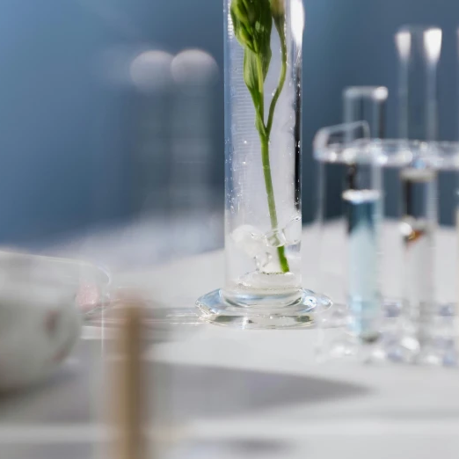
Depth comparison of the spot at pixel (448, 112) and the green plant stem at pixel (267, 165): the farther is the green plant stem at pixel (267, 165).
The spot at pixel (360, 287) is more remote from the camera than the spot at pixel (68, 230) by 146 mm.
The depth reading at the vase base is 592 mm.
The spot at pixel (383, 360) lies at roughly 526 mm from the camera.
